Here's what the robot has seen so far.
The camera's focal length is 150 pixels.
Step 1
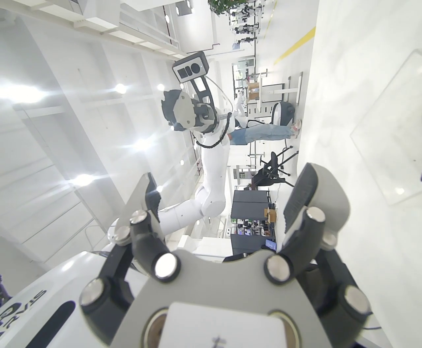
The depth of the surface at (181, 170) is 6.33 m.
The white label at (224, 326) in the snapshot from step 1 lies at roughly 0.05 m from the camera.
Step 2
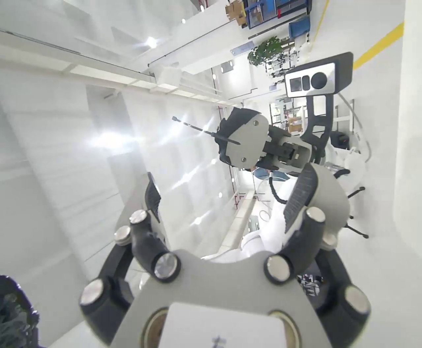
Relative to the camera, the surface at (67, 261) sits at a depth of 3.01 m.
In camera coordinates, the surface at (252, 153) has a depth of 0.15 m.
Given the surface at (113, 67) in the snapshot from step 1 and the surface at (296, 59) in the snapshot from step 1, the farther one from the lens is the surface at (113, 67) in the snapshot from step 1.
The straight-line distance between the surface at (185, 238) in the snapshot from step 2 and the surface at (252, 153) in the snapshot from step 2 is 5.83 m.
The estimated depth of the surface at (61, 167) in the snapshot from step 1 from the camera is 3.44 m.
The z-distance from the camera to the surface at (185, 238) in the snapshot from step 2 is 5.15 m.
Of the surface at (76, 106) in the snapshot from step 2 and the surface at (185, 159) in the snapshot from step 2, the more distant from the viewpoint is the surface at (185, 159) in the snapshot from step 2.
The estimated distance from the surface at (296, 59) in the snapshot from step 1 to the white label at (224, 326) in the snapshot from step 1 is 3.38 m.
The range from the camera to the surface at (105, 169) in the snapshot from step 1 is 3.98 m.
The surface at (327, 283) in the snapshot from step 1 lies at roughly 0.07 m from the camera.
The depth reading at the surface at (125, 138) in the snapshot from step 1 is 4.42 m.
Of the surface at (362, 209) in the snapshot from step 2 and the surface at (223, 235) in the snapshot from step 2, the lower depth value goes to the surface at (362, 209) in the snapshot from step 2.
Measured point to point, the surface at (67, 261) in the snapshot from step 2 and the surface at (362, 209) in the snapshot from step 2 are 5.40 m apart.
